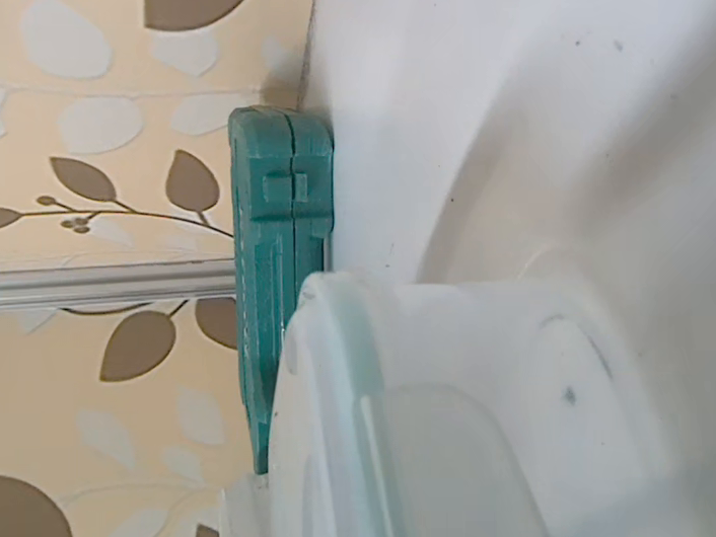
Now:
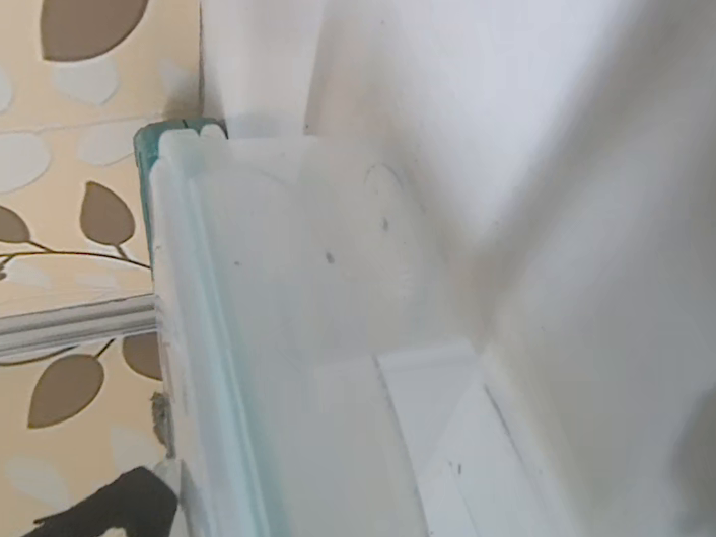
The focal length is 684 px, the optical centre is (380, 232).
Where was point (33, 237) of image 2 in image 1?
[119, 197]
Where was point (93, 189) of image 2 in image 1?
[182, 157]
